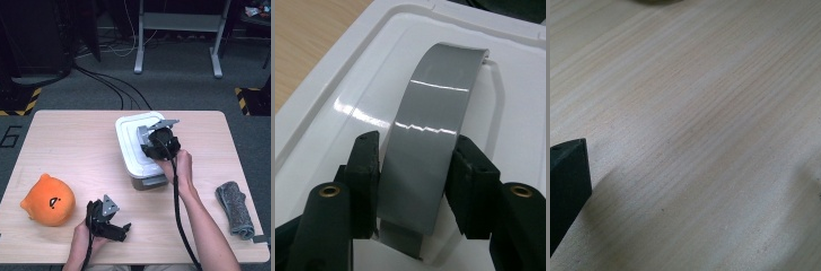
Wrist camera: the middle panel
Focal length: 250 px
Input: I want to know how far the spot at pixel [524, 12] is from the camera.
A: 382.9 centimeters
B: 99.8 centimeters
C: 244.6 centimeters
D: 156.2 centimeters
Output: D
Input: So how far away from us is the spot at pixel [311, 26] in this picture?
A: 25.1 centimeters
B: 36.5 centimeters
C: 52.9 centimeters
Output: B
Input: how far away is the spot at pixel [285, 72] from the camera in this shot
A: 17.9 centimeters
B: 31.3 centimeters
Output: B
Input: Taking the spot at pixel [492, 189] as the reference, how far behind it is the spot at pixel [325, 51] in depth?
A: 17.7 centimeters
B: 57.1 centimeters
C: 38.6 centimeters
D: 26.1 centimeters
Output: D
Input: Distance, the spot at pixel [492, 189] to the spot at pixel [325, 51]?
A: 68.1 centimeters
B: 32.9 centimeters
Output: B
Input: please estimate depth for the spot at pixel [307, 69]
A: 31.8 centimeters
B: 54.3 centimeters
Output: A
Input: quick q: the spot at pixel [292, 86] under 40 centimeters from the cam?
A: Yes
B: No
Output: A
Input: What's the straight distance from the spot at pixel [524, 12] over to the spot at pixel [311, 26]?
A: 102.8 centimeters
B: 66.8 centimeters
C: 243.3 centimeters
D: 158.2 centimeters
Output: D
